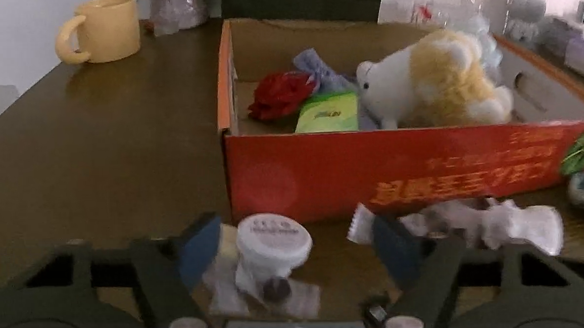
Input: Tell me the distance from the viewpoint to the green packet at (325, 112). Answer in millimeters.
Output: 297 millimeters
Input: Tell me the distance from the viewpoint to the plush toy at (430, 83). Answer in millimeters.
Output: 274 millimeters
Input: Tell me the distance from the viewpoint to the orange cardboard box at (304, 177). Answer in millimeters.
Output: 204 millimeters
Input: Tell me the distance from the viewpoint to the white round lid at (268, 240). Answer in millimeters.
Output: 189 millimeters
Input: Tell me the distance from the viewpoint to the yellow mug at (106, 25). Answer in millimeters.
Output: 435 millimeters
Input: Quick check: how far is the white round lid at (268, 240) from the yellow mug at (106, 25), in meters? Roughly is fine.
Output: 0.40 meters
